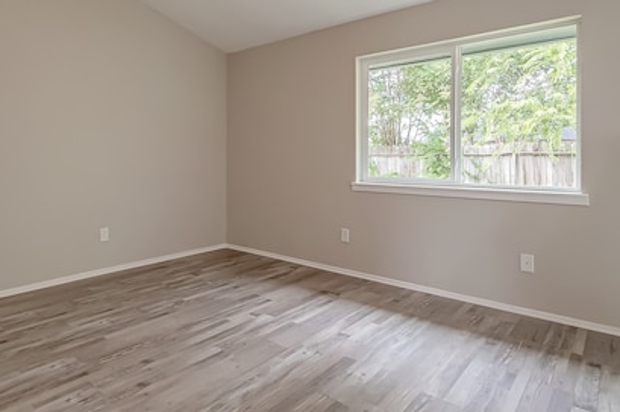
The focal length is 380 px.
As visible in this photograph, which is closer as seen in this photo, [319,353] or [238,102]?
[319,353]

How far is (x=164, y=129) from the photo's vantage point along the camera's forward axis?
3885 mm

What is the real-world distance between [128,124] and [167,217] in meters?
1.09

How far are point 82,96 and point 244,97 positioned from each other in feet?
6.12

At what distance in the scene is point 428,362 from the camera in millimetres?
2343

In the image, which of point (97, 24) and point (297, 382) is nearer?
point (297, 382)

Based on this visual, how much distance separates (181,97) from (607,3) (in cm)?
359

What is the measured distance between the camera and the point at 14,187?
275 centimetres

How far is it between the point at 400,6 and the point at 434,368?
2.77 m

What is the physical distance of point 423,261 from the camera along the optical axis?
3.46 m

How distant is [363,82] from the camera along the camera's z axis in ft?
12.2

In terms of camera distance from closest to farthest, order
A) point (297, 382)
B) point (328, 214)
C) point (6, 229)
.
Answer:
point (297, 382) → point (6, 229) → point (328, 214)

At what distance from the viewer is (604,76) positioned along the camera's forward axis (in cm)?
273

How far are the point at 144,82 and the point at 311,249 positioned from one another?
2459 millimetres

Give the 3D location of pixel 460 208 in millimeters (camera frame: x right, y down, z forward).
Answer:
(1134, -12, 3274)

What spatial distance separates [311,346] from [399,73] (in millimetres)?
2498

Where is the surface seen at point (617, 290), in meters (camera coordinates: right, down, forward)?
(1.87, 0.49, 2.84)

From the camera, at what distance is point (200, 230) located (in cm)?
445

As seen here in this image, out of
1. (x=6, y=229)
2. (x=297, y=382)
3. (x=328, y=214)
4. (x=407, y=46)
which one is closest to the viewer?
(x=297, y=382)

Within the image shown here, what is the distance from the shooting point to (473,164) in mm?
3299

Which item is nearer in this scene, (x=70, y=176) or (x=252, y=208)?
(x=70, y=176)

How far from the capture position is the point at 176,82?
156 inches

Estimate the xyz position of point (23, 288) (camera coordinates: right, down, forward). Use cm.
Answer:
(-236, 68, 288)
